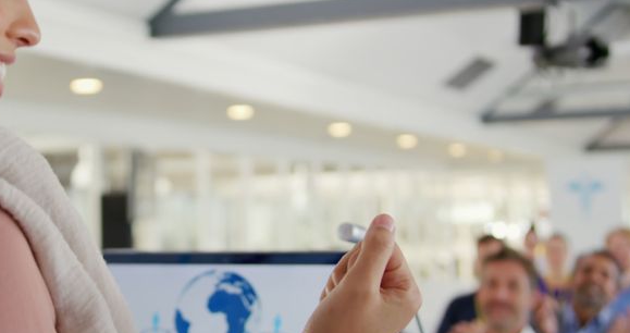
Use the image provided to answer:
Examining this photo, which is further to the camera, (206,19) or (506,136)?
(506,136)

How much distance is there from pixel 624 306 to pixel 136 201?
559 centimetres

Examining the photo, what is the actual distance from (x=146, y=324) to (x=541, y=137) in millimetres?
13783

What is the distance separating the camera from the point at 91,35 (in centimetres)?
604

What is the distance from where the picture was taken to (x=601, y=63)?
25.2ft

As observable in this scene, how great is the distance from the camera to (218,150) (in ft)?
33.2

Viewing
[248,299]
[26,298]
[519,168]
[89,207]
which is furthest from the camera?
[519,168]

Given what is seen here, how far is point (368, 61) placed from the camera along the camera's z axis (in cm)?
893

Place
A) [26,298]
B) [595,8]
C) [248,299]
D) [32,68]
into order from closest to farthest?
1. [26,298]
2. [248,299]
3. [32,68]
4. [595,8]

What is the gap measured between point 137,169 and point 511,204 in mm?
8012

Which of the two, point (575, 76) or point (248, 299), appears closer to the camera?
point (248, 299)

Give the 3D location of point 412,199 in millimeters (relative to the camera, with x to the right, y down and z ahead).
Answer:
(1327, 452, 14896)

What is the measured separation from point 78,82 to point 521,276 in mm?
3465

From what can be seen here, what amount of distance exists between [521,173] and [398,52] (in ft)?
26.1

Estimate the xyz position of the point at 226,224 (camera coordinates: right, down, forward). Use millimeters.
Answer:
(-930, 614, 11355)

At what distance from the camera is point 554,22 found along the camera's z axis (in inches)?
448

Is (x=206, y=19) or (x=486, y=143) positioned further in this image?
(x=486, y=143)

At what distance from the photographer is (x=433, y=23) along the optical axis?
911cm

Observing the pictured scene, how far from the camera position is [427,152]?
1380cm

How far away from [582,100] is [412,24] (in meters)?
5.96

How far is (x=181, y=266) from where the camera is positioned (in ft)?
4.00

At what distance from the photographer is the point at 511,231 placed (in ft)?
55.3

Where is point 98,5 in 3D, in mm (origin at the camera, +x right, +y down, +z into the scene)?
(-1226, -911, 6033)
